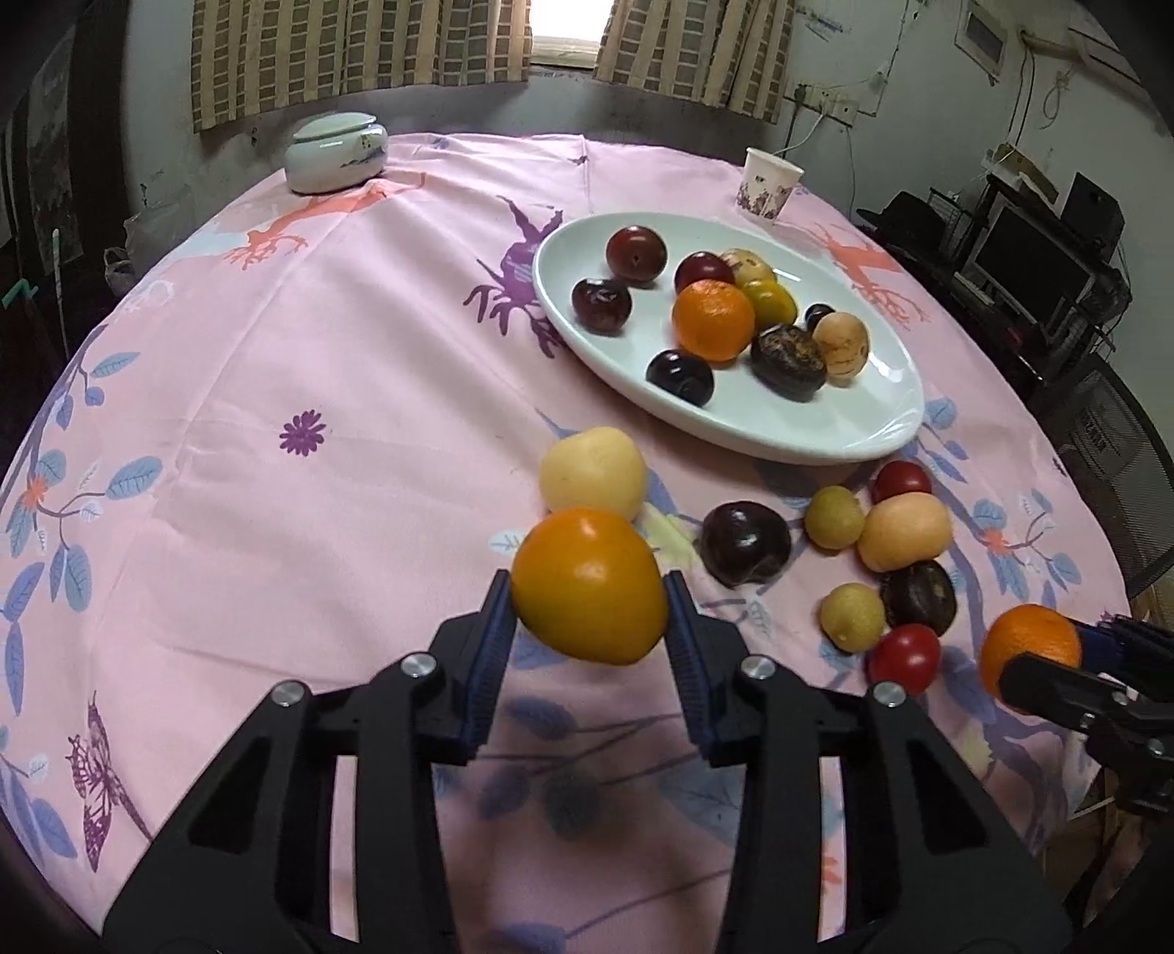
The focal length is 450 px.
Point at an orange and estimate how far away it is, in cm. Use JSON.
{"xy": [585, 577], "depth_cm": 9.9}
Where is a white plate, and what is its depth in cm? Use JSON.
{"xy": [866, 419], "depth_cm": 23.1}
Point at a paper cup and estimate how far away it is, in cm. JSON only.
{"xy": [768, 177], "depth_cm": 40.2}
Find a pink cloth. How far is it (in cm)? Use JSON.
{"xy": [283, 465], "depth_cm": 16.6}
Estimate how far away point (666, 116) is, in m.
0.892
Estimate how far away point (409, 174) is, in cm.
41.5
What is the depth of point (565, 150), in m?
0.516
